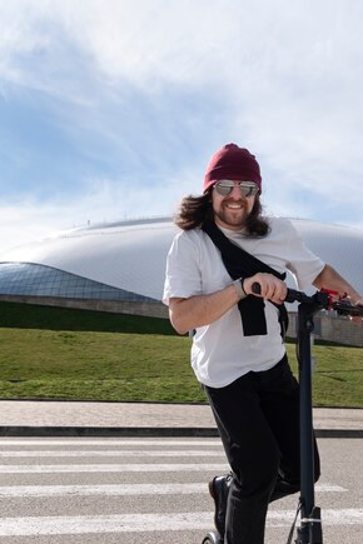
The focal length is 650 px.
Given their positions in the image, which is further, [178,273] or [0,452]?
[0,452]

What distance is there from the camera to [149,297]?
2420 inches

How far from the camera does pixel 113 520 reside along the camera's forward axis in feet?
14.9

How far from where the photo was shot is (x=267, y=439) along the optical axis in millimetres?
2622

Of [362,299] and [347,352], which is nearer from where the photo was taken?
[362,299]

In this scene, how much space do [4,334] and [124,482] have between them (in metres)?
21.1

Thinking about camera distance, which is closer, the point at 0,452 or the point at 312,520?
the point at 312,520

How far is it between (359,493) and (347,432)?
14.6 feet

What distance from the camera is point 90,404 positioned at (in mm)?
12739

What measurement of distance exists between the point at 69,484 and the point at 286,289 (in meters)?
4.01

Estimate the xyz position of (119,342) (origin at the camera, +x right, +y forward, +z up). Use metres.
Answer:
(-2.37, 24.72, -2.68)

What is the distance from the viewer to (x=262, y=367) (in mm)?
2794

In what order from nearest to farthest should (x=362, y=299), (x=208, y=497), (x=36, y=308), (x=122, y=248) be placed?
(x=362, y=299) < (x=208, y=497) < (x=36, y=308) < (x=122, y=248)

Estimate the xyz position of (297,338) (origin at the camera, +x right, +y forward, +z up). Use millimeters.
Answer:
(456, 2553, -262)

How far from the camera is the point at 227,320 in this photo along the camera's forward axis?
2804 millimetres

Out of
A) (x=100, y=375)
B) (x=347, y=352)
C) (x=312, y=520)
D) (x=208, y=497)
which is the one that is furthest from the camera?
(x=347, y=352)

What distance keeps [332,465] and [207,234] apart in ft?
16.6

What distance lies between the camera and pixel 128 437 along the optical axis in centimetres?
935

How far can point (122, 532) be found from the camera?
427cm

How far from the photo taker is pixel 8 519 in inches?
178

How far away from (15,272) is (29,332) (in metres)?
44.3

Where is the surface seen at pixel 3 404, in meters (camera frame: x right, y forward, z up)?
(-3.40, 12.28, -2.53)

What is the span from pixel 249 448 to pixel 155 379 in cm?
1442
